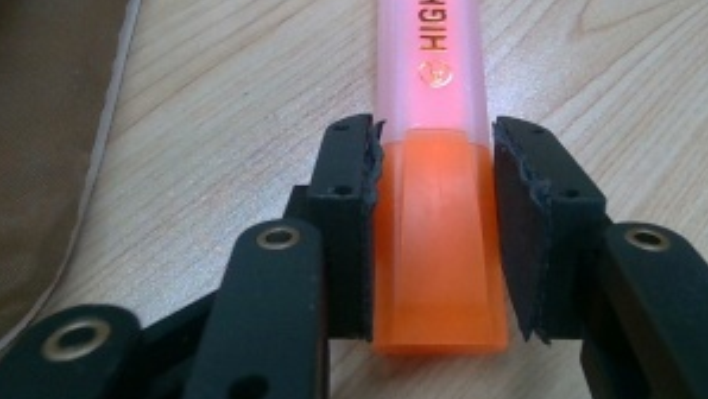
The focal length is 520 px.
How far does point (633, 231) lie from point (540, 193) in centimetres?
1.4

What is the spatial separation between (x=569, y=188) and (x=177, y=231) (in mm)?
79

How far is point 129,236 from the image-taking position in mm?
112

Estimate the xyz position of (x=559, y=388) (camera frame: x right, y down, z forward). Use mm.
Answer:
(39, 36, 97)

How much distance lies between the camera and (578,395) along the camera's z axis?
9.6 cm

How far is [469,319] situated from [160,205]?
70 mm

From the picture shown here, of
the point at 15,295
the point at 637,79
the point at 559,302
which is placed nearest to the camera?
the point at 559,302

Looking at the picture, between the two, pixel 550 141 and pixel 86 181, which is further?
pixel 86 181

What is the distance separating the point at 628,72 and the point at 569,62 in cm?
1.6

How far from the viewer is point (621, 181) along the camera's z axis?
0.376ft

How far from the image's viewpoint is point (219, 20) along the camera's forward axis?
0.449ft

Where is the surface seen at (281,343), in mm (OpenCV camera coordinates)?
(-8, 16, 58)

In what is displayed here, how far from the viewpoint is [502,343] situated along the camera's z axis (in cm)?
8.5

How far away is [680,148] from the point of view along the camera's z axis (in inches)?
4.63

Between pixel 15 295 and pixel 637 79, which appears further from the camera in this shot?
pixel 637 79

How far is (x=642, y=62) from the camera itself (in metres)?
0.129

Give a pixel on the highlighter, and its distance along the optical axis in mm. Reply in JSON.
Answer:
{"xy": [428, 62], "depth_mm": 113}

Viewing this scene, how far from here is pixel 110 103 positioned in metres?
0.125
